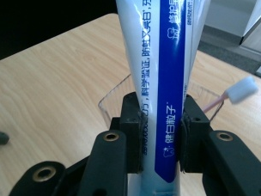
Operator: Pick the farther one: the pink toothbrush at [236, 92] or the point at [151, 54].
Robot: The pink toothbrush at [236, 92].
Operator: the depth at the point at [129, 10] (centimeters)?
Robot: 7.4 centimeters.
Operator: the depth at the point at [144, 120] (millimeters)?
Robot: 83 millimeters.
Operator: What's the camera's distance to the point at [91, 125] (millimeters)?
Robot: 324 millimeters.
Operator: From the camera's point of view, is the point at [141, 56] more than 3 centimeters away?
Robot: Yes.
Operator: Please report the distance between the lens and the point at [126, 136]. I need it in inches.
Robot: 3.0 inches.
